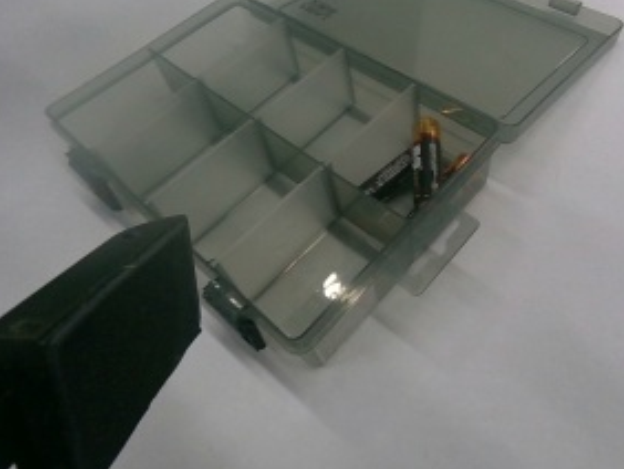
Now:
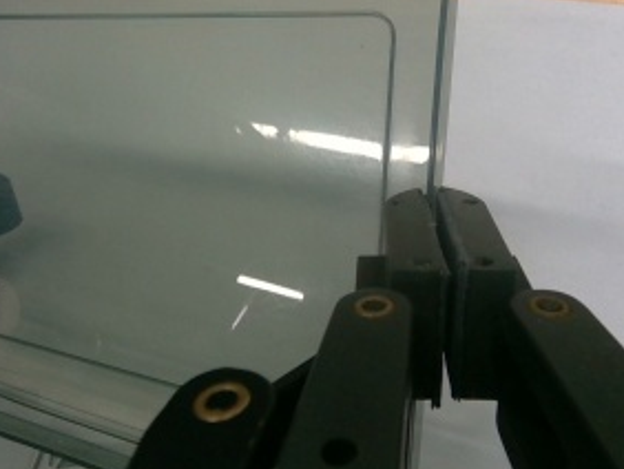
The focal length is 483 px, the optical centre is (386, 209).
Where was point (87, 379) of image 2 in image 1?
[329, 56]
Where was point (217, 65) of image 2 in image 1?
out of view
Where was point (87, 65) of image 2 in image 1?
out of view
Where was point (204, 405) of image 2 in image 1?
on the gripper
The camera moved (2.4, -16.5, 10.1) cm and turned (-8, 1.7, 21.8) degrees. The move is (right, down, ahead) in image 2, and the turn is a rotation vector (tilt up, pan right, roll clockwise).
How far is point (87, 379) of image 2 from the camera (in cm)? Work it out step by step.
Match in image 1: (329, 56)
Lens distortion: small
Without the rotation = (329, 56) rotated by (8, -1.7, -21.8) degrees = (242, 16)
Parallax in y = 16 - 379 = -363 px
Pixels from centre = 16 - 209 = -193 px
Depth = (focal length * move down - pixels from centre * move ahead) / parallax = (483 * (-16.5) - (-193) * 10.1) / (-363) = (-7969.5 - (-1949.3)) / (-363) = -6020.2 / (-363) = 16.6 cm
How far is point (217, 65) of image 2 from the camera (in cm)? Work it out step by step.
Match in image 1: out of view, so can't triangulate
Depth by eye: about 15.5 cm
